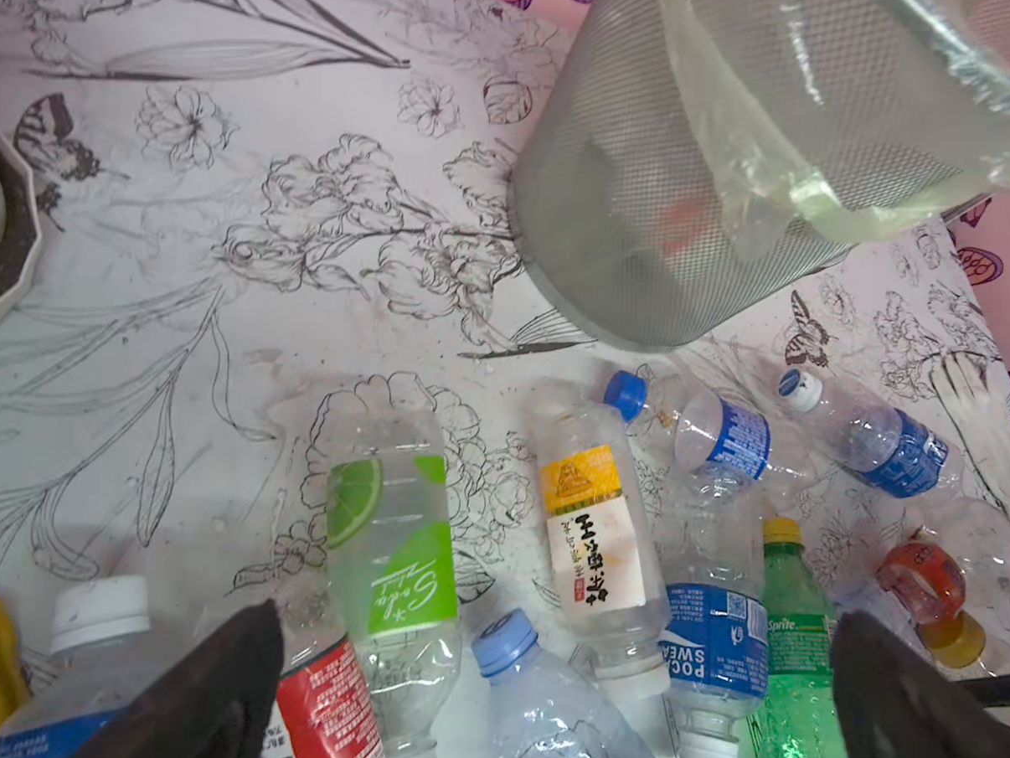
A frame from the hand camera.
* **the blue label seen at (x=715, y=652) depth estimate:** 12.2 inches.
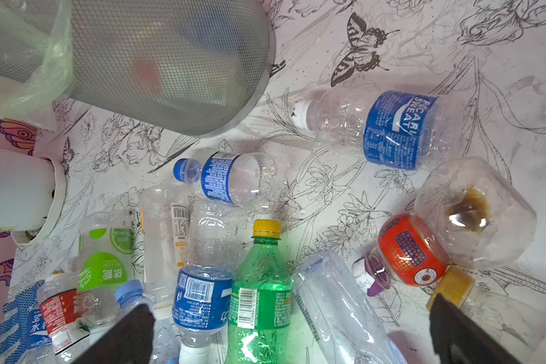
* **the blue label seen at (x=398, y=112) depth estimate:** 9.4 inches.
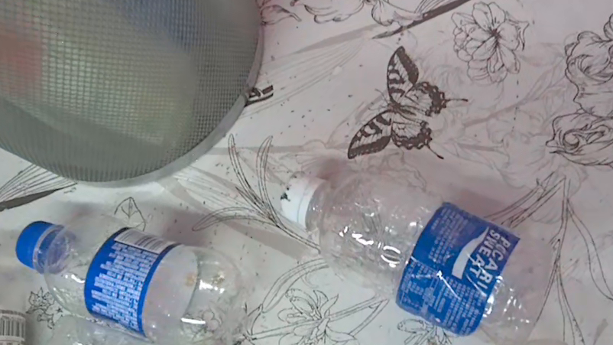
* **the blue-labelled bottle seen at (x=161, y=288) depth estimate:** 11.8 inches.
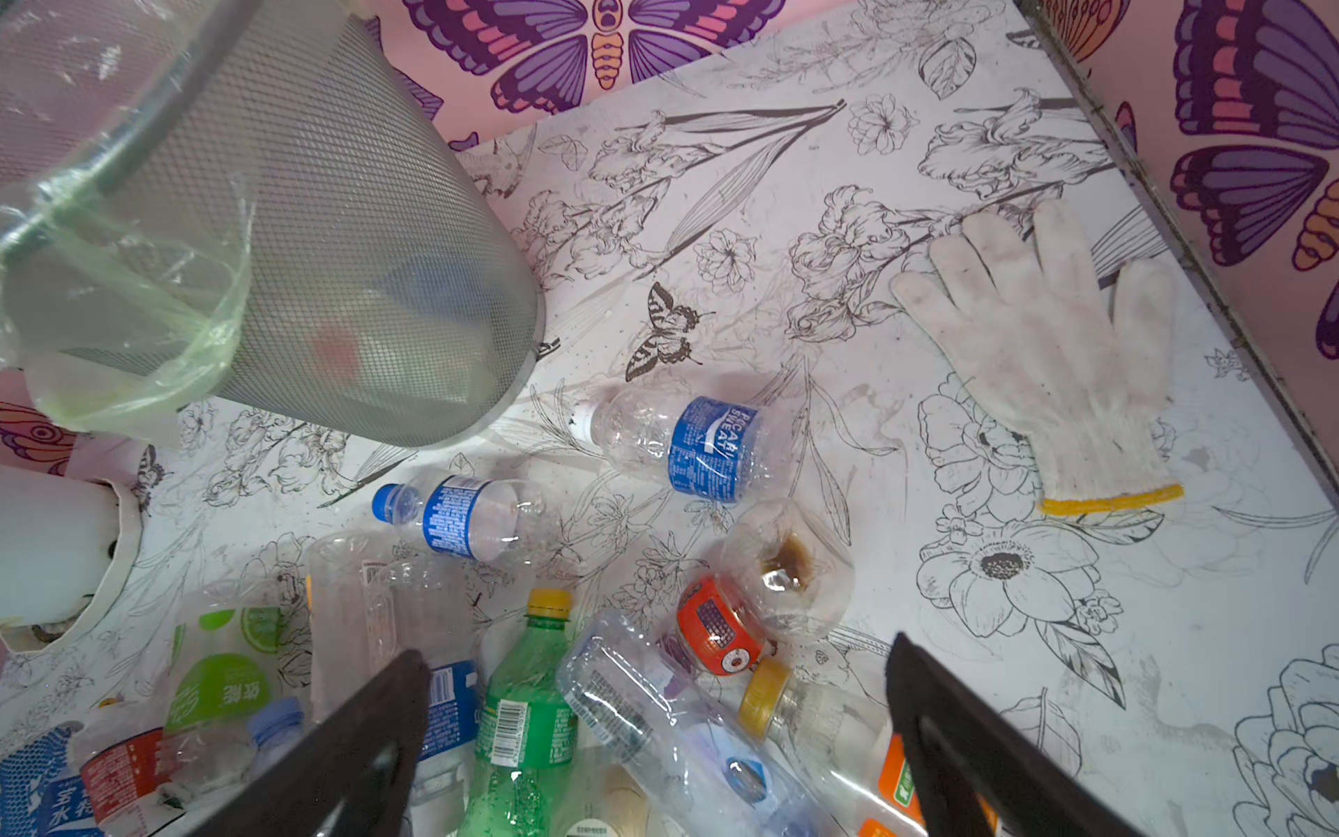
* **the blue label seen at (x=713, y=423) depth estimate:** 12.1 inches.
